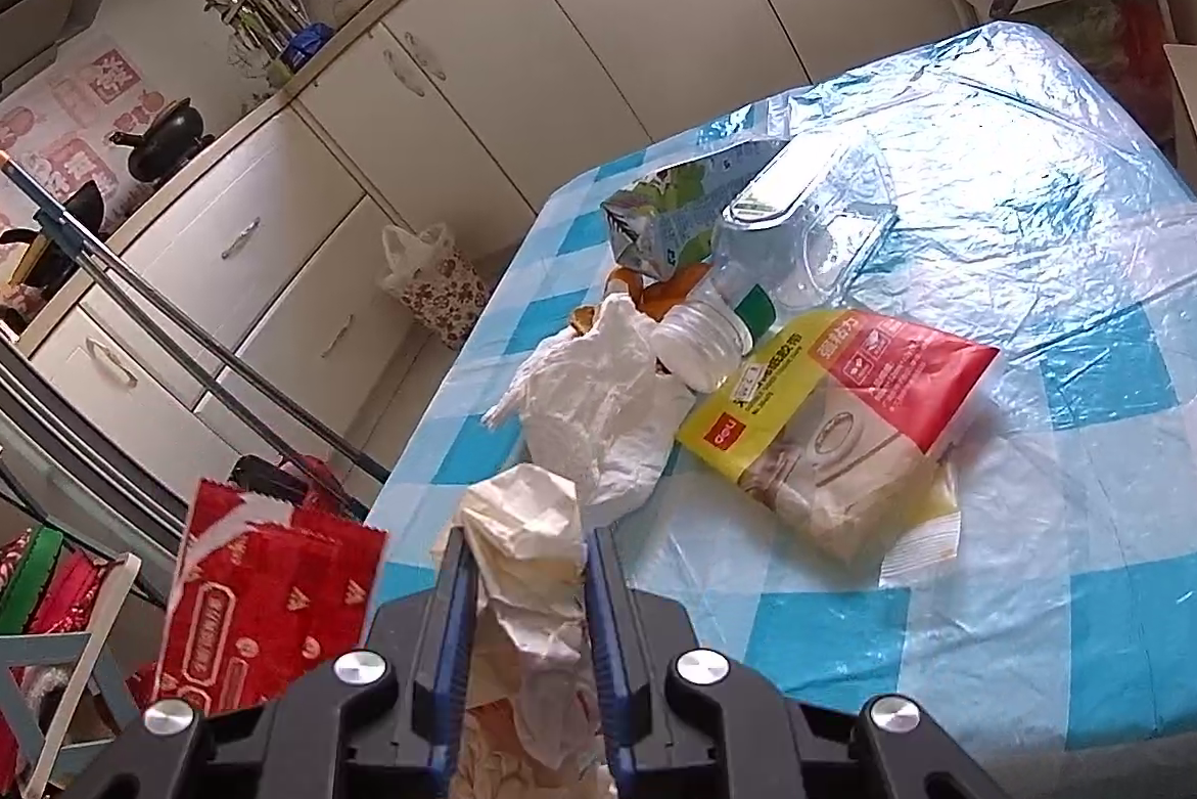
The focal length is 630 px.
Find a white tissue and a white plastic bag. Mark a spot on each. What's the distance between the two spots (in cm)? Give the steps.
White tissue: pixel (596, 405), depth ≈ 26.5 cm
White plastic bag: pixel (431, 280), depth ≈ 144.3 cm
Gap across the image ≈ 37.6 cm
Depth gap = 144.3 - 26.5 = 117.8 cm
Total distance = sqrt(gap across the image^2 + depth gap^2) = sqrt(37.6^2 + 117.8^2) = 123.7 cm
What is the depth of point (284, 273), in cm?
138.9
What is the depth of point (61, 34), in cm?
129.9
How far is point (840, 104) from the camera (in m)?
0.398
